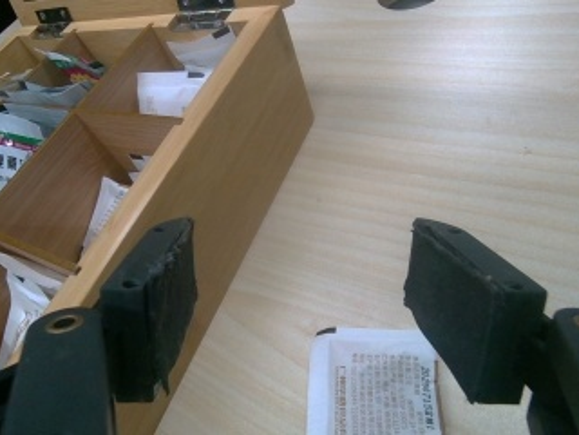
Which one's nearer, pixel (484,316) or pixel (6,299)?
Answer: pixel (484,316)
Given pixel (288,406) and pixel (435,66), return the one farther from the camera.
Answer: pixel (435,66)
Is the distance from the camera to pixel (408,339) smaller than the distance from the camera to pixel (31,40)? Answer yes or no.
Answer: Yes.
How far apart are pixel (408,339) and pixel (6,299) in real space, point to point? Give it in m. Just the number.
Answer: 0.177
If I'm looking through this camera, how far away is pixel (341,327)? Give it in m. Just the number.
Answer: 0.170
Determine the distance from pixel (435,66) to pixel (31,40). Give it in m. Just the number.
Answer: 0.278
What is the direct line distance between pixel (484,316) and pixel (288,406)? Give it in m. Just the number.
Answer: 0.110
